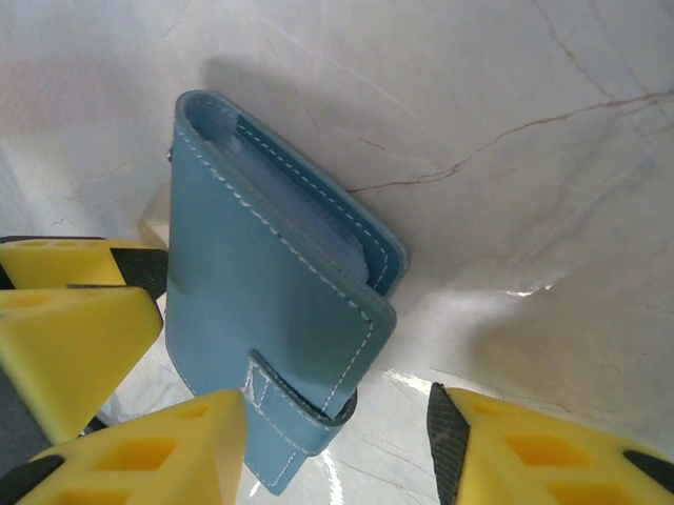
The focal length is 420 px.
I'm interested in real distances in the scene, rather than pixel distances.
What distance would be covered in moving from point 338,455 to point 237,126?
11.9 cm

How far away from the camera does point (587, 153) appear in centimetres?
6.4

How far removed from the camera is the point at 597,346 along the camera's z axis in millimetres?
76

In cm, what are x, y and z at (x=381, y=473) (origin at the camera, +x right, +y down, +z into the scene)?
(1.7, 7.5, 13.9)

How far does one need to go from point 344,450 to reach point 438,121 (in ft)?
0.393

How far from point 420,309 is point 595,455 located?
0.045 meters

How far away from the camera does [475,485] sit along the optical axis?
64 millimetres

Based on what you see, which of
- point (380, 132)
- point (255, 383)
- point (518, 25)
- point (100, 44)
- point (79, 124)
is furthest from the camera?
point (79, 124)

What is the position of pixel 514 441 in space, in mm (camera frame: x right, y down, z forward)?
(31, 31, 69)

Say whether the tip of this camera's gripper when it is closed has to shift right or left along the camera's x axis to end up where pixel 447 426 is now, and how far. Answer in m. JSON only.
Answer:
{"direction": "right", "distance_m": 0.020}

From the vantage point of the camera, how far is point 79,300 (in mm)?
106

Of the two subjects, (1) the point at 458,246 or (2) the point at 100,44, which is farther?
(2) the point at 100,44

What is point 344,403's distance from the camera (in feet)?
0.296

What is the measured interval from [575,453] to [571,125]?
0.051 metres

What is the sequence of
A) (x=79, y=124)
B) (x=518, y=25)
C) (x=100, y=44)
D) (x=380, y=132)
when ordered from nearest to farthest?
1. (x=518, y=25)
2. (x=380, y=132)
3. (x=100, y=44)
4. (x=79, y=124)

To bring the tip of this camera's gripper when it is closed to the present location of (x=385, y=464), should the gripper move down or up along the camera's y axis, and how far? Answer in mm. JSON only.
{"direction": "down", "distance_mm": 34}

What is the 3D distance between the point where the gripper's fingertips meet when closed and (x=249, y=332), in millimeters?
29

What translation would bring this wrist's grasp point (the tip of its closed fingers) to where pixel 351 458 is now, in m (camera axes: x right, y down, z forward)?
(0.005, 0.038, 0.054)

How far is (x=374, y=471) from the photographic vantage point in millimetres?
142

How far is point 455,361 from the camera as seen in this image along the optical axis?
0.099 metres

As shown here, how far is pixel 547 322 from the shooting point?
0.263 feet

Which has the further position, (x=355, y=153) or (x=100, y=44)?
(x=100, y=44)

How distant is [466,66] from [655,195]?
1.40 inches

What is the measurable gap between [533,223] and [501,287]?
0.051ft

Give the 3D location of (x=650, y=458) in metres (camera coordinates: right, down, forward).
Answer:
(0.046, 0.030, 0.060)

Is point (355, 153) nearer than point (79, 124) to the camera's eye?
Yes

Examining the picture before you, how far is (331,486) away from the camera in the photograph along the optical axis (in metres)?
0.166
